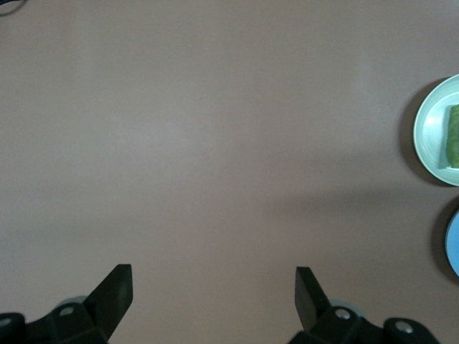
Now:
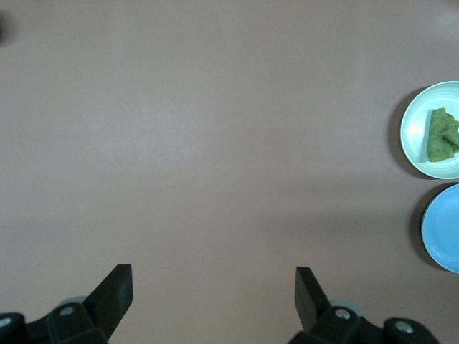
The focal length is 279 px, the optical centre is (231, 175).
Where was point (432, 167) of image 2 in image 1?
[455, 173]
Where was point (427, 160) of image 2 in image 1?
[448, 166]
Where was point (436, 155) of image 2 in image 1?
[458, 160]
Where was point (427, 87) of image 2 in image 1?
[443, 78]
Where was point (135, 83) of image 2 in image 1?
[106, 103]
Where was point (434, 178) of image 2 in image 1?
[455, 186]
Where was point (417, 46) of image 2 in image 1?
[428, 31]
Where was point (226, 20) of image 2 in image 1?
[202, 22]
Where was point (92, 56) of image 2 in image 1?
[58, 77]
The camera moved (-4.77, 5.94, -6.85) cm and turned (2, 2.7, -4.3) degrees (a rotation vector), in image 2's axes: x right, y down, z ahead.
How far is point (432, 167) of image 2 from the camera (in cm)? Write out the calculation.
In image 1: (455, 173)
Lens distortion: small
Without the rotation = (455, 173) rotated by (-2, -2.7, 4.3) degrees = (434, 198)
Disparity in y = 198 - 167 = 31 px
Pixels from centre = 198 - 175 = 23 px
Depth = (focal length * move down - pixels from centre * move ahead) / disparity = (279 * 5.94 - 23 * (-6.85)) / 31 = (1657.26 - (-157.55)) / 31 = 1814.81 / 31 = 58.5 cm
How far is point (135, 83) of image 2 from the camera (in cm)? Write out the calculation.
In image 1: (106, 103)
Lens distortion: small
Without the rotation = (106, 103) rotated by (-2, -2.7, 4.3) degrees = (97, 102)
Disparity in x = 97 - 135 = -38 px
Pixels from centre = 97 - 231 = -134 px
Depth = (focal length * move right - pixels from centre * move ahead) / disparity = (279 * (-4.77) - (-134) * (-6.85)) / (-38) = (-1330.83 - 917.9) / (-38) = -2248.73 / (-38) = 59.2 cm
